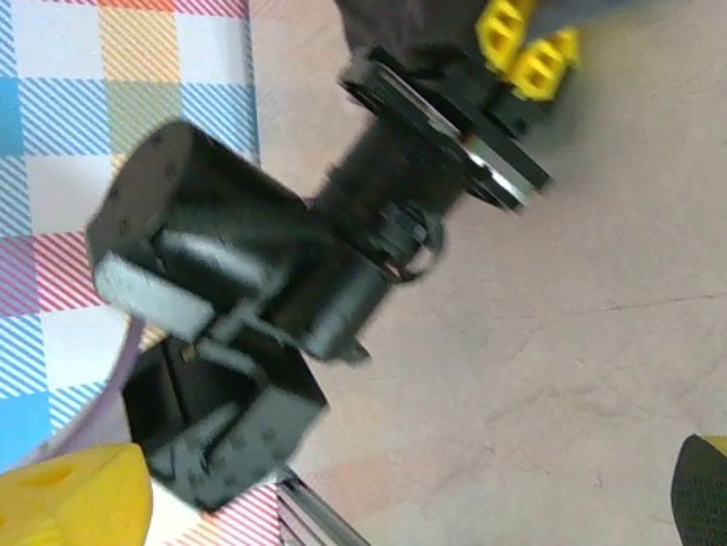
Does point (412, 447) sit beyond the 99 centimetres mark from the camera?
no
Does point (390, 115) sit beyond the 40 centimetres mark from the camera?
no
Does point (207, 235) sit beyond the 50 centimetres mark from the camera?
no
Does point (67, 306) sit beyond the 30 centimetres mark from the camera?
yes
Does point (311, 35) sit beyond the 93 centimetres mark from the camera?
no
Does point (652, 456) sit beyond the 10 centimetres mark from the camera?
yes
